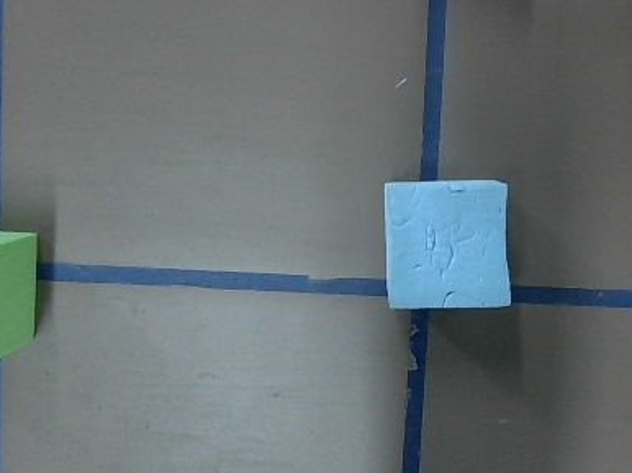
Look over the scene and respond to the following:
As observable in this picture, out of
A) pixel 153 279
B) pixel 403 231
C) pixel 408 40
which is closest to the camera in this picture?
pixel 403 231

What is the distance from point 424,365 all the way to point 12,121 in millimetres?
267

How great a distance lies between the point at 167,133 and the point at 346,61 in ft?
0.349

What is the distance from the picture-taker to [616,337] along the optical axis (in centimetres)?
42.0

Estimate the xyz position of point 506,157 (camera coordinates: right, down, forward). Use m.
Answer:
(0.106, -0.044, 0.414)

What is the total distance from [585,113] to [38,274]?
318mm

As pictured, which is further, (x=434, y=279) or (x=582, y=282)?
(x=582, y=282)

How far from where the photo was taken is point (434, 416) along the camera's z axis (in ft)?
1.426

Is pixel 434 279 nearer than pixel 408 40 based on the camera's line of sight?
Yes

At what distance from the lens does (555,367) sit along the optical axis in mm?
425

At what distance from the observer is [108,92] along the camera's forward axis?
43.1 centimetres

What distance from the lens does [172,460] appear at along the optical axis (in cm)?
45.2

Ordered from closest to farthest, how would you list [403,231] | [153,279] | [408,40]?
1. [403,231]
2. [408,40]
3. [153,279]

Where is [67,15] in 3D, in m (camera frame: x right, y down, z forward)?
(-0.134, -0.121, 0.428)

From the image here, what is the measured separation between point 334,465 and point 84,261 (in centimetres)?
18.4

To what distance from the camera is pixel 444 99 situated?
413 millimetres

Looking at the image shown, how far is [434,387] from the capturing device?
43.3 cm

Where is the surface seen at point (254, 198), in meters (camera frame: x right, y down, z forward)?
(-0.034, -0.021, 0.430)

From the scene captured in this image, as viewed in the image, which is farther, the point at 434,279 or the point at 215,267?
the point at 215,267

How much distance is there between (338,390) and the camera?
438 mm

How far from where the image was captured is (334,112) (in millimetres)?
420

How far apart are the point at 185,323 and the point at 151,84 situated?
0.135 m

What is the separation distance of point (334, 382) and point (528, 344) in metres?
0.113
